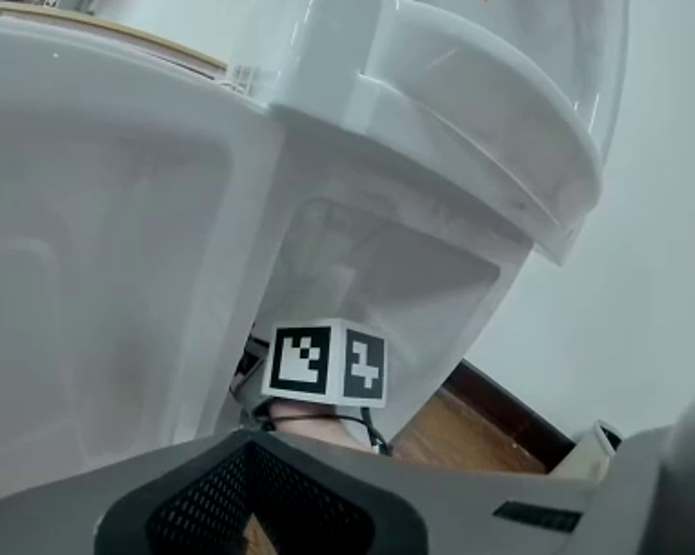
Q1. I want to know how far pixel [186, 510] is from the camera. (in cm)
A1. roughly 5.2 cm

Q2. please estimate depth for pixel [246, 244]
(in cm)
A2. roughly 12.2 cm

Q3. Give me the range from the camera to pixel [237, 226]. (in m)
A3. roughly 0.109 m

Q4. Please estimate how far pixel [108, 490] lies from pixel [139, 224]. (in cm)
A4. roughly 8.4 cm

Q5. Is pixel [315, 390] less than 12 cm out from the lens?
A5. nope

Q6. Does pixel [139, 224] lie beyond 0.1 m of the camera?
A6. nope

